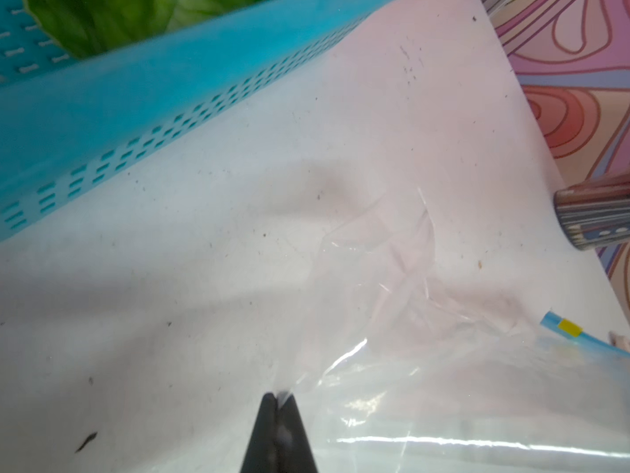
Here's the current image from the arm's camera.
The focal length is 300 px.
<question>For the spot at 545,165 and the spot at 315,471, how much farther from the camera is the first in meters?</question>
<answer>0.428</answer>
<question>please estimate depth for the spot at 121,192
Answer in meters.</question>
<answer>0.135</answer>
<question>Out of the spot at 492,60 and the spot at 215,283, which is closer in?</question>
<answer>spot at 215,283</answer>
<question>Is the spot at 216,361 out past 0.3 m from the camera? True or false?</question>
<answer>false</answer>
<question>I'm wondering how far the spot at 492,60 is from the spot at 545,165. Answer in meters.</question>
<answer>0.168</answer>
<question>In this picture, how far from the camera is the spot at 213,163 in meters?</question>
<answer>0.169</answer>
